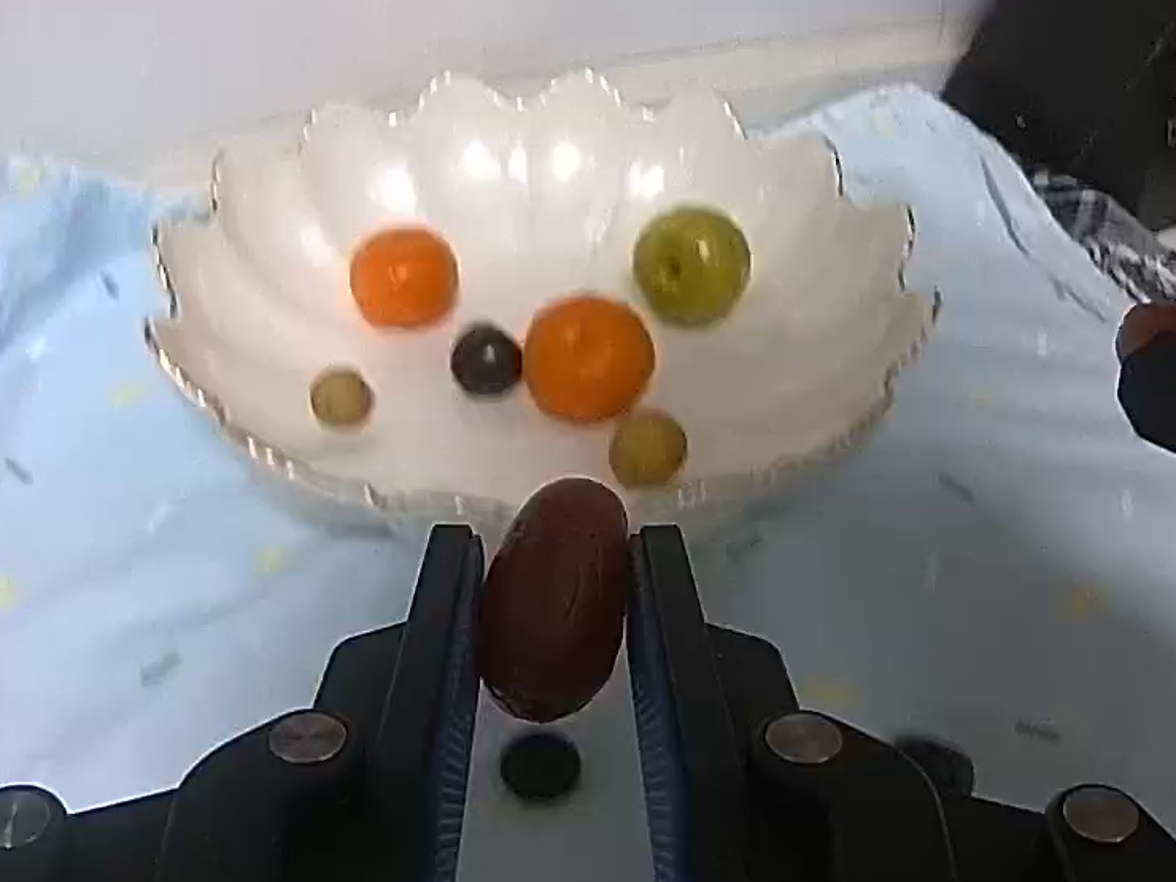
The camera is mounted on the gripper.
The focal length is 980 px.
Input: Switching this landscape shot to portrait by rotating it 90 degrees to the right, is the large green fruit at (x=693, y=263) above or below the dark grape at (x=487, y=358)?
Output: below
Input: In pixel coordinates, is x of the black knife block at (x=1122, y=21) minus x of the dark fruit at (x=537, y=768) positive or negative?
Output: positive
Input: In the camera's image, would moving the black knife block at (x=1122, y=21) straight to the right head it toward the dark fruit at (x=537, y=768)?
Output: no
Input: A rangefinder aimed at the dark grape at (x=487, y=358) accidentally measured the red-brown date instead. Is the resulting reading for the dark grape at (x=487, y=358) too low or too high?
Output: too low
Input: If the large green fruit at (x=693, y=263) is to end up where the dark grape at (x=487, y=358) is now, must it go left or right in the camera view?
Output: left
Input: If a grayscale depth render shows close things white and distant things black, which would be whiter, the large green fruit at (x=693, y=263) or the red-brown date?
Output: the red-brown date
